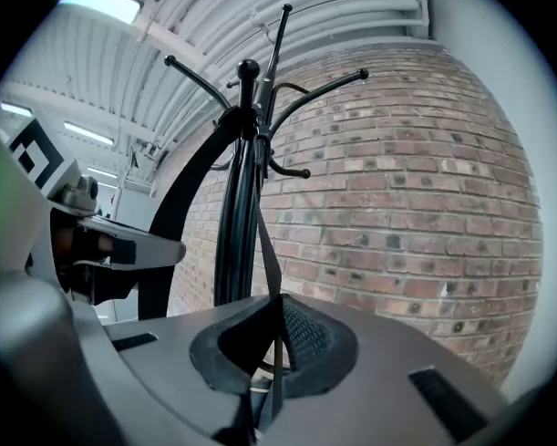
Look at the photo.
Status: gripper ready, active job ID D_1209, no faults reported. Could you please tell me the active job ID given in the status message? D_1209
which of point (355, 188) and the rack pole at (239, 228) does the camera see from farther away point (355, 188)
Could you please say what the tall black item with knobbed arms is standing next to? A brick wall
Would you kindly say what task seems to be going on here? Hanging something up or taking it down
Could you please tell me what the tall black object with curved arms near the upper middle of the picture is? A coat rack
